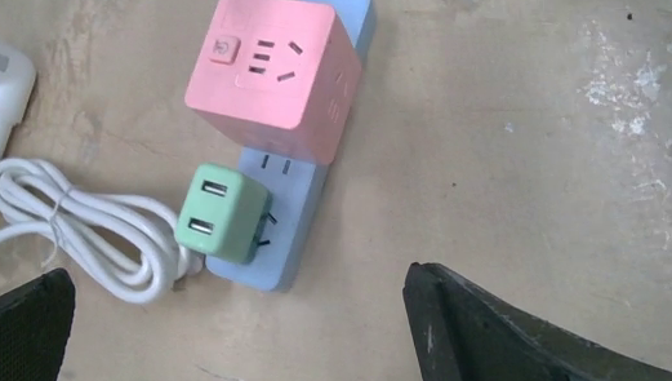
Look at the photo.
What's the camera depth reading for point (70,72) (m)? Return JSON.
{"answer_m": 0.375}
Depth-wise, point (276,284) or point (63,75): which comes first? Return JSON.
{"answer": "point (276,284)"}
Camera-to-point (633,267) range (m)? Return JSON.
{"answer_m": 0.271}
